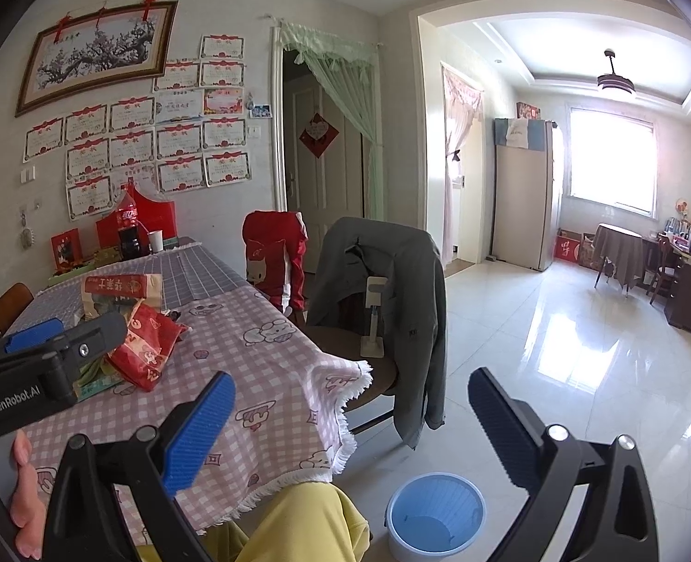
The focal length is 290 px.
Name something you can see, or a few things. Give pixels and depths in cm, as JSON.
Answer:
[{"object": "yellow-clad knee", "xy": [297, 534], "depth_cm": 26.4}, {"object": "tiled floor", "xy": [580, 353], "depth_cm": 134.1}, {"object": "red wrapper", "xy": [147, 348], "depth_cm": 29.8}]

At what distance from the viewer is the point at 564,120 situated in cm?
279.7

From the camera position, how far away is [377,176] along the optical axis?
2245 millimetres

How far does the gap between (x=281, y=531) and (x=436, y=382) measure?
0.605 meters

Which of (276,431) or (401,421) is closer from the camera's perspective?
(276,431)

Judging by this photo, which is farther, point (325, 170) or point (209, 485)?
point (325, 170)

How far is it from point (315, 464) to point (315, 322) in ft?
2.394

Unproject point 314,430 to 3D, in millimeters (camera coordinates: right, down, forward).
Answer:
(-44, 206, 355)

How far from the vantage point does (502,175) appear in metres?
2.880

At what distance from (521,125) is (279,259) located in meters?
3.175

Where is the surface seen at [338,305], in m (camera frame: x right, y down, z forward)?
(-0.027, 0.091, 1.066)

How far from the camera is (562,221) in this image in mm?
3226

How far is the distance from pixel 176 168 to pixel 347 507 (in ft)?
5.334

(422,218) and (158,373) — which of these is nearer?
(158,373)

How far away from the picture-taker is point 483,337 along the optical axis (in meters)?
1.648

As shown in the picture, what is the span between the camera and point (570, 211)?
10.179 ft

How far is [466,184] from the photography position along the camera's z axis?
2.858 metres

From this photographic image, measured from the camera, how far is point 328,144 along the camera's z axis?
2.349 metres
